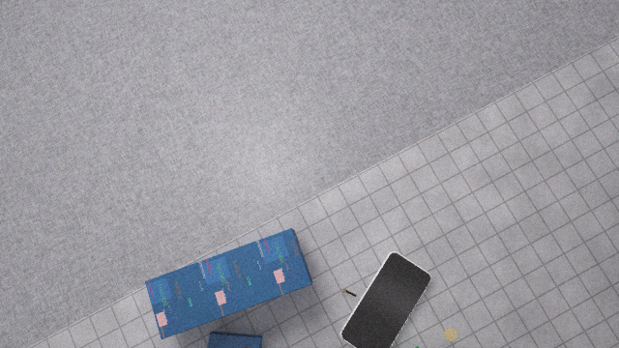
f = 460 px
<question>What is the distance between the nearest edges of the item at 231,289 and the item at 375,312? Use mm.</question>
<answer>75</answer>
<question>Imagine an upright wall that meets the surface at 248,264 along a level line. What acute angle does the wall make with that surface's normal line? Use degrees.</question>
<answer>0</answer>
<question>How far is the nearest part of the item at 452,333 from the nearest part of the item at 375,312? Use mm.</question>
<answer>56</answer>
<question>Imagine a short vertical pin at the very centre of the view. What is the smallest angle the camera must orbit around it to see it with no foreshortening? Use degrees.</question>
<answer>79</answer>
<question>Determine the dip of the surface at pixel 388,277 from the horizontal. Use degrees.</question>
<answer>0</answer>
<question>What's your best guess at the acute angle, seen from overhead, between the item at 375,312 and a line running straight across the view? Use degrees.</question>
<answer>56</answer>
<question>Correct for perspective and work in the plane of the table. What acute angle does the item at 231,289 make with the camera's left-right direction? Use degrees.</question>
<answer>20</answer>
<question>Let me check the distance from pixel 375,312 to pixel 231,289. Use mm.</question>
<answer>221</answer>
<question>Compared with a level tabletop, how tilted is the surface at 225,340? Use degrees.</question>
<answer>1</answer>
